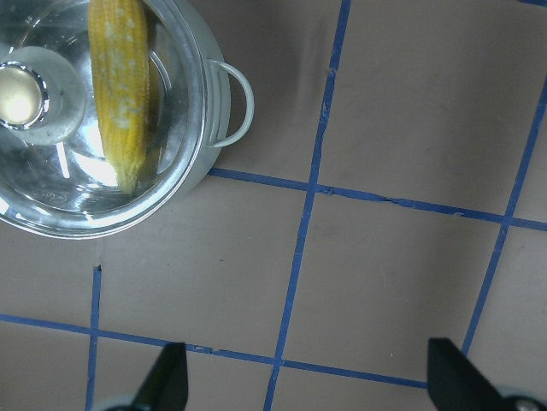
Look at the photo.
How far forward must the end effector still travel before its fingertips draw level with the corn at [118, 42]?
0.209 m.
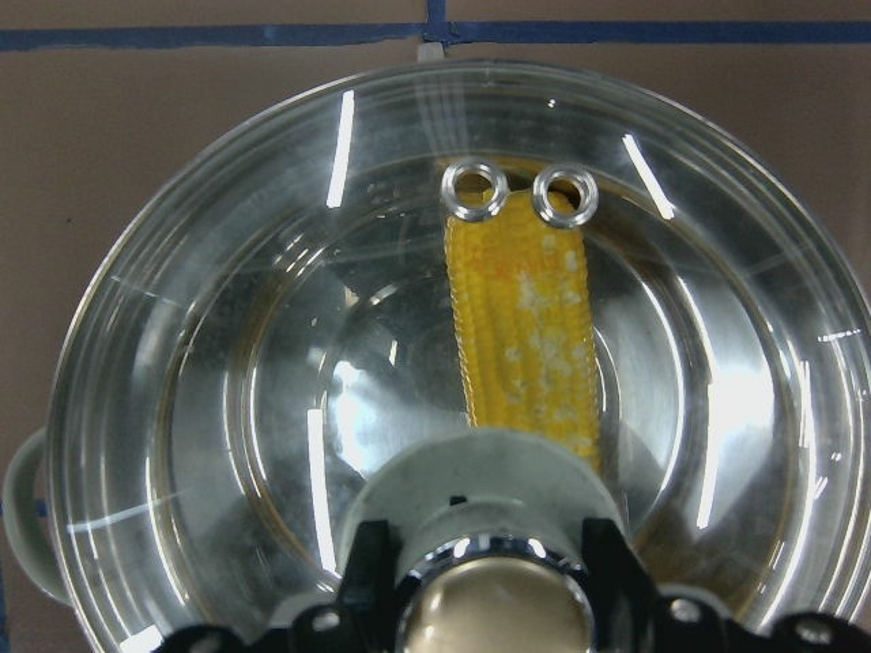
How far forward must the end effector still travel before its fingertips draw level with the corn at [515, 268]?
0.068 m.
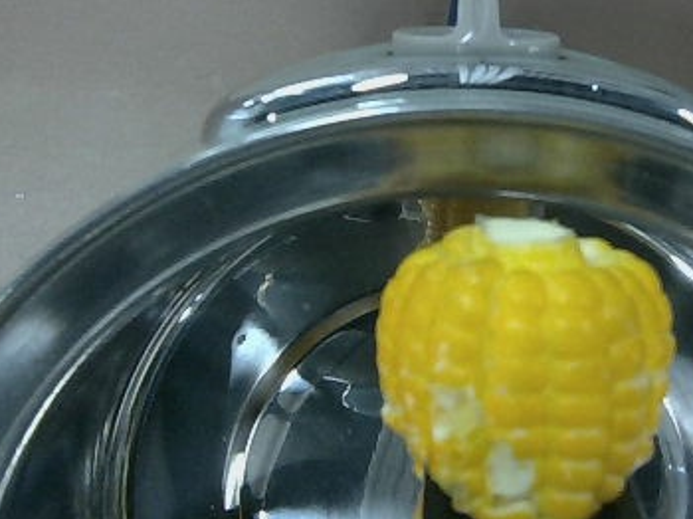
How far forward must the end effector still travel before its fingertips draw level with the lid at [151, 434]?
0.078 m.
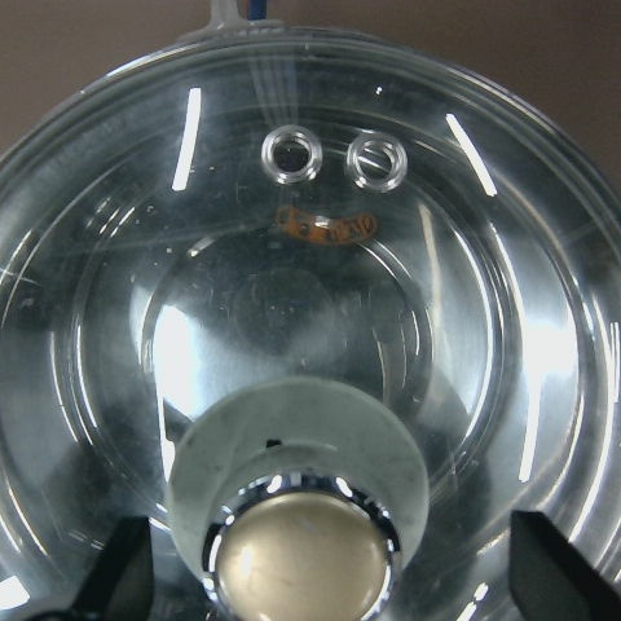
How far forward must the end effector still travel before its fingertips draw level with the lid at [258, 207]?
0.110 m.
